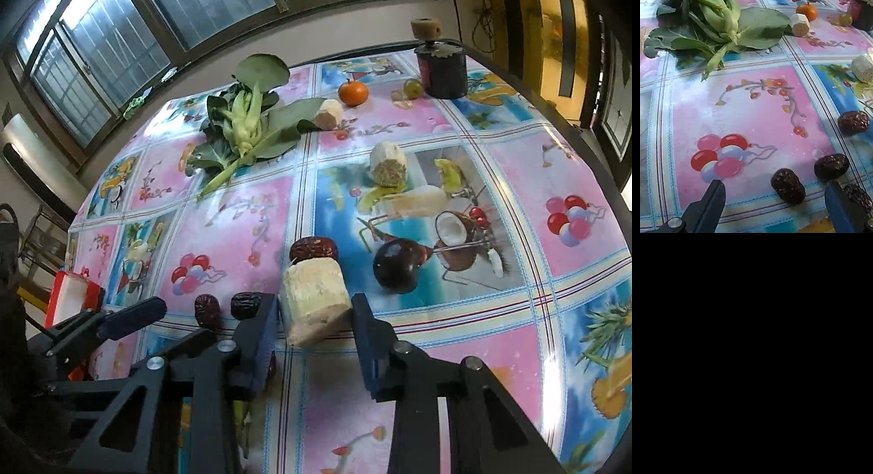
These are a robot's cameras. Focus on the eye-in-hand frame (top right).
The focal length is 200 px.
Query: Planning a pinch grasp on the dark red date at (x=788, y=191): how wide is it, in millimetres?
Result: About 16 mm
